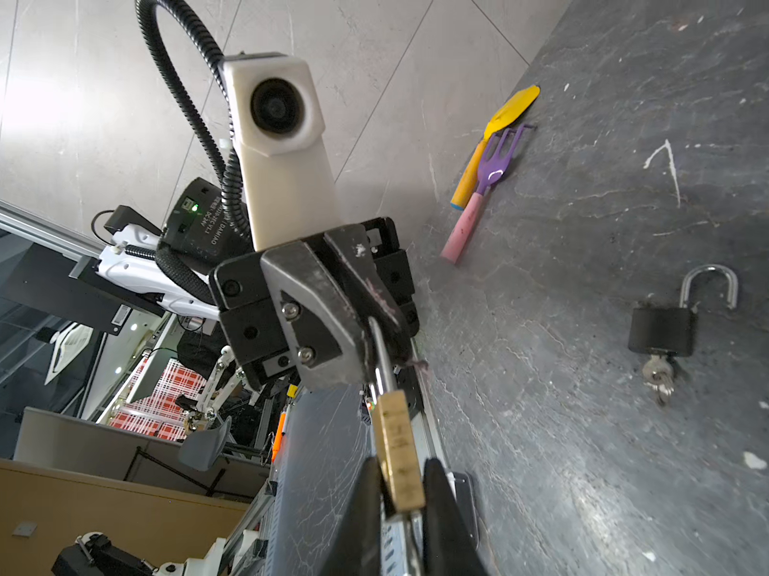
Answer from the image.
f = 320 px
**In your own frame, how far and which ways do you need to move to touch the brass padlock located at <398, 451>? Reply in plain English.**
My fingers reach the brass padlock located at <398, 451> once I move 0.0 centimetres right, 1.9 centimetres up and 0.8 centimetres back.

